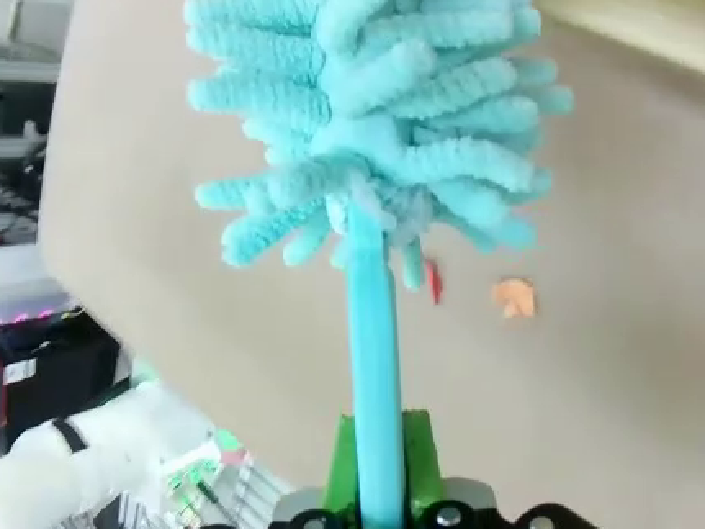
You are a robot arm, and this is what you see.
**the depth at pixel (668, 264)? Report lengths in mm. Number only.**
287

**Work out how far pixel (275, 362) is from the camera's viewpoint. Report lengths in mm. Number only.**
455

**Pixel (494, 315) or pixel (179, 9): which one is nearer the camera?**
pixel (494, 315)

**Which one is more in the foreground, pixel (601, 316) or pixel (218, 506)?**
pixel (601, 316)

**Find the distance between pixel (638, 377) and the camera. Report lengths in mm. Number only.**
302

**Give me the direct distance from pixel (601, 316) to pixel (668, 264). Report lengths in mm. Number only.**
48

